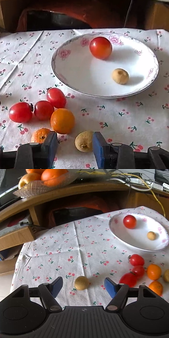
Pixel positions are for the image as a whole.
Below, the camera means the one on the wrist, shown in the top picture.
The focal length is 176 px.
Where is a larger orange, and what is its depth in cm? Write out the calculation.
Position in the image: (62, 121)
Edges: (62, 108), (62, 134)
Size in pixels = 134 - 108 = 26 px
Real size ≈ 3.4 cm
Depth = focal length × real size / size in pixels = 176 × 3.4 / 26 = 23.0 cm
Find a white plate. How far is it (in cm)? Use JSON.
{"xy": [73, 72], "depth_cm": 30.8}
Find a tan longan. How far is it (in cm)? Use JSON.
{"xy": [84, 140], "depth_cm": 20.2}
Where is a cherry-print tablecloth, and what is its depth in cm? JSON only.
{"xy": [155, 120], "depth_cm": 23.6}
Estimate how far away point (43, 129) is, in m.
0.216
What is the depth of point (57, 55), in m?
0.311
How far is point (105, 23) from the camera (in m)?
0.447
